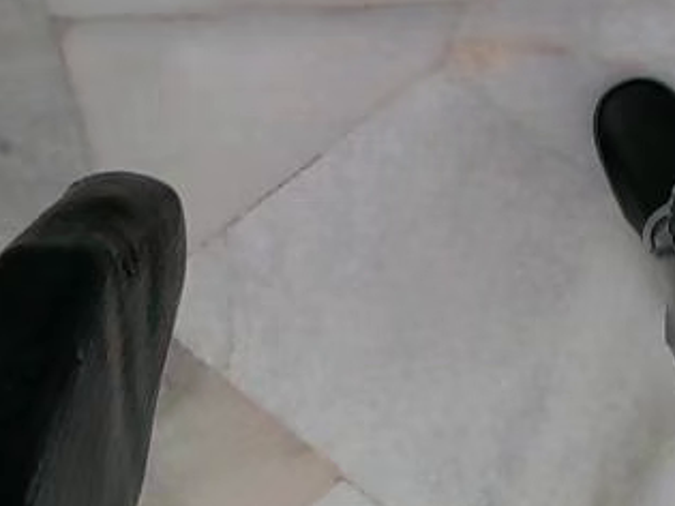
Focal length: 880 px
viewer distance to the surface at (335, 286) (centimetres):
68.6
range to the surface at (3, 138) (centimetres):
73.3
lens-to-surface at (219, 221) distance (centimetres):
69.8
